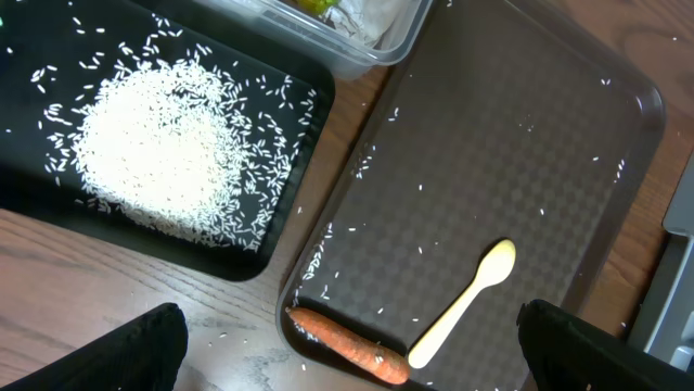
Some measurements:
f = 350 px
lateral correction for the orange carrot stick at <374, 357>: Right.
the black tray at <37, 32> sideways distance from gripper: Left 24 cm.
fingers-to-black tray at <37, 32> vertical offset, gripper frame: Up 7 cm.
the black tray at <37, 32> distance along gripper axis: 23 cm.
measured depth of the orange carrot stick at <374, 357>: 32 cm.
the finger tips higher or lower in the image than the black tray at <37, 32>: Lower.
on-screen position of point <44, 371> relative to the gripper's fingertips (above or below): Below.
